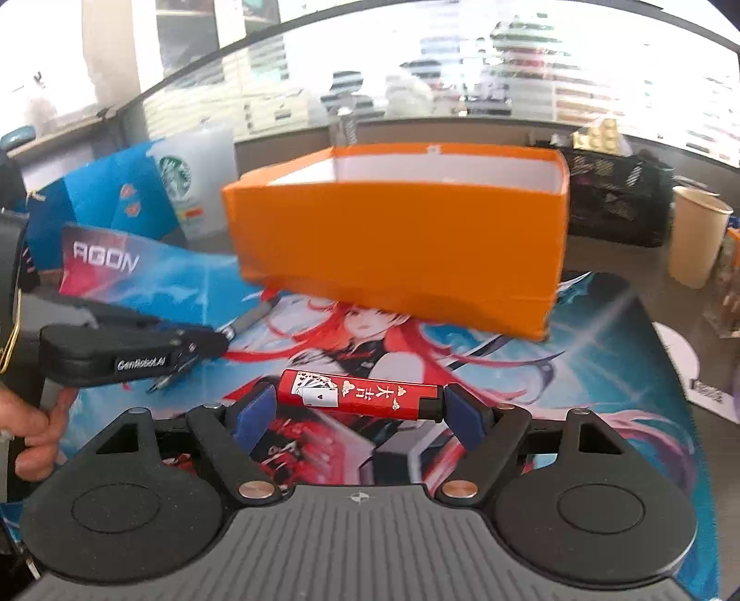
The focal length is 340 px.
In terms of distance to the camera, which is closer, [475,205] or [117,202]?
[475,205]

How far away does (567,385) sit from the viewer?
0.580ft

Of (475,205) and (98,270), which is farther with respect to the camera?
(98,270)

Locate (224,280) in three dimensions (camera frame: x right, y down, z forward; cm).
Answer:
(-14.7, -2.9, 36.3)

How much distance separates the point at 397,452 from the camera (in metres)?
0.163

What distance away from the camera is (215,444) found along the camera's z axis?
0.070 m

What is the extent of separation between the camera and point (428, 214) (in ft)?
0.660

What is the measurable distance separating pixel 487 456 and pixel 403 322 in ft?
0.619

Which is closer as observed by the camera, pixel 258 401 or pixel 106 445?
pixel 106 445

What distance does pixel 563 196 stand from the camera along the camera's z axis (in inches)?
6.22

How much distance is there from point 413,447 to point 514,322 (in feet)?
0.360

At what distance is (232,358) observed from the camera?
244 millimetres

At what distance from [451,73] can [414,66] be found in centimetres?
5.9

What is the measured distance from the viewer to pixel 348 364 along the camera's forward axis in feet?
0.737

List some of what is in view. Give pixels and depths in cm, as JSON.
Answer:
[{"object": "orange box", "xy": [397, 241], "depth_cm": 22.4}, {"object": "red lighter", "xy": [358, 393], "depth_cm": 13.8}, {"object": "black basket", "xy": [620, 198], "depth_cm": 31.1}, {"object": "pen", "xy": [252, 317], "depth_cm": 28.9}]

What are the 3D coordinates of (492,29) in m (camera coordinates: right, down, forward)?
(0.192, -0.394, 0.344)

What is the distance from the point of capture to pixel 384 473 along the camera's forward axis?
6.04 inches

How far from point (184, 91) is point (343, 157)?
0.531 meters
